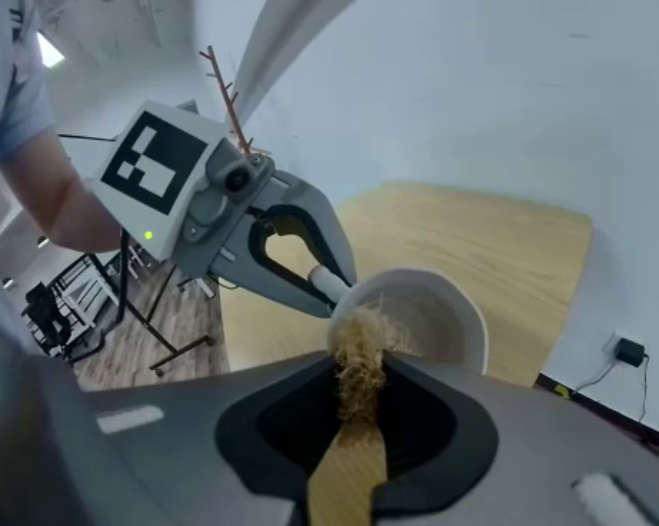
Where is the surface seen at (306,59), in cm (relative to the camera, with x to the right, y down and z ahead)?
(-12.5, -81.3, 66.1)

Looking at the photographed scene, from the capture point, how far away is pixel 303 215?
0.164 m

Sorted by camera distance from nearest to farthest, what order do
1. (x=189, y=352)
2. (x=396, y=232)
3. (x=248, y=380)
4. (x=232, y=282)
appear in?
(x=248, y=380)
(x=232, y=282)
(x=396, y=232)
(x=189, y=352)

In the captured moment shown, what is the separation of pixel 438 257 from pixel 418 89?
1.423 feet

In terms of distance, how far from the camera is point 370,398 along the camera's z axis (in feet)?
0.312

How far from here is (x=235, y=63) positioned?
90.4 cm

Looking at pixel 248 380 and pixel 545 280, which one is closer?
pixel 248 380

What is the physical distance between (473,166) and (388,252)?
31.6 centimetres

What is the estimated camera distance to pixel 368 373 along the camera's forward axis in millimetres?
91

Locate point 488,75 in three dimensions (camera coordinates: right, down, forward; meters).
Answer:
(0.292, -0.362, 0.252)

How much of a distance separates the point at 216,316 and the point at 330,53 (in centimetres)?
218.7

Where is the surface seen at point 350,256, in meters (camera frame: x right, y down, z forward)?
(0.017, -0.005, 0.166)

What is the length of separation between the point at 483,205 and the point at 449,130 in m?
0.201

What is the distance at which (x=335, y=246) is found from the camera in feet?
0.537

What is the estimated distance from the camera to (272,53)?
0.820m

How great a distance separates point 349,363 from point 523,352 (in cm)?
20.0

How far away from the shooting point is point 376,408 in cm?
9.6

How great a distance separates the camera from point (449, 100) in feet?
1.166

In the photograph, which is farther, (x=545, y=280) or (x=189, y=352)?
(x=189, y=352)

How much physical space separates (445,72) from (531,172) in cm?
28.8

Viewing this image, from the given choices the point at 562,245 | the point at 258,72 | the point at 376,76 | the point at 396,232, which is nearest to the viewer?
the point at 562,245

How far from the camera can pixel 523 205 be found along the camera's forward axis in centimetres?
32.5
